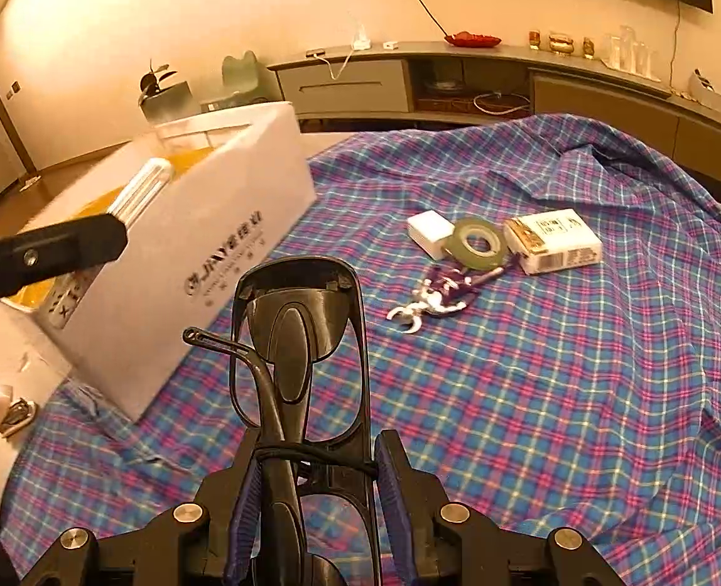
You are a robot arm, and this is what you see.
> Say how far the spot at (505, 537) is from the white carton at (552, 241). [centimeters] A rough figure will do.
About 26cm
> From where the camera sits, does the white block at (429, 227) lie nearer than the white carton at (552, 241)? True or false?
False
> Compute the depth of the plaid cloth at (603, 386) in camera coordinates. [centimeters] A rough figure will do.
About 21cm
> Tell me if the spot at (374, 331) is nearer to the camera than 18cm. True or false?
False
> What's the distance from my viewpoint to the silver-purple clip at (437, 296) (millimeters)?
About 272mm
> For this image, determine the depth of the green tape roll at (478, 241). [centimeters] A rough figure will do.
About 31cm
